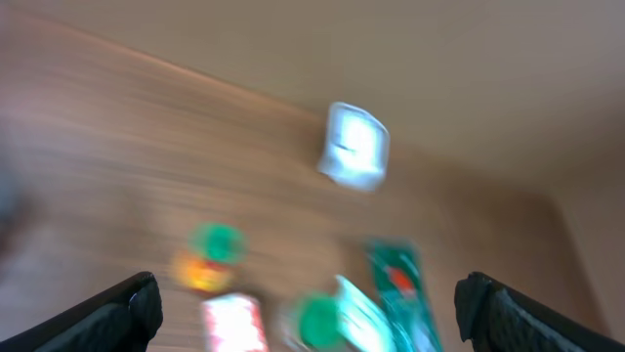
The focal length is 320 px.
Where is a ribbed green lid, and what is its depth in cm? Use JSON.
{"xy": [218, 239], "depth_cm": 48.3}
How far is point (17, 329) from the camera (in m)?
0.347
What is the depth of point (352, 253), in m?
0.565
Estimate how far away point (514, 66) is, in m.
0.555
